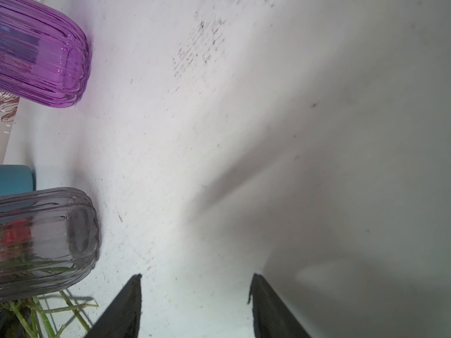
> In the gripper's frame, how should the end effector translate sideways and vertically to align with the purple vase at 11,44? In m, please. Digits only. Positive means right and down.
-0.189, -0.107
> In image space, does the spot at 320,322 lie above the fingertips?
no
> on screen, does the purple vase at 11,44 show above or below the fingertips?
above
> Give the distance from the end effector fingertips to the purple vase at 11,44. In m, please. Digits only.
0.280
